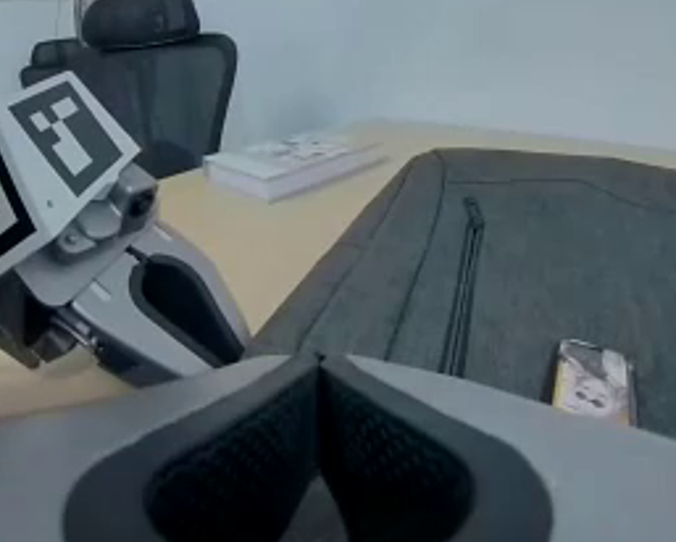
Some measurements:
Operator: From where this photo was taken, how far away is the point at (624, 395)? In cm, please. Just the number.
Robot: 18.1
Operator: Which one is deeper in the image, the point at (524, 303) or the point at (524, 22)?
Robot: point at (524, 22)
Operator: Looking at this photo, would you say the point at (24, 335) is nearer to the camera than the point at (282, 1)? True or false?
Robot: true
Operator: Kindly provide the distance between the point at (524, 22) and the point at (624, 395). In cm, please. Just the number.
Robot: 80.5
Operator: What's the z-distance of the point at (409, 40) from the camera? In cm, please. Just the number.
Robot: 84.9
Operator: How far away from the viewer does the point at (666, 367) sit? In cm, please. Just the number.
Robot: 18.9
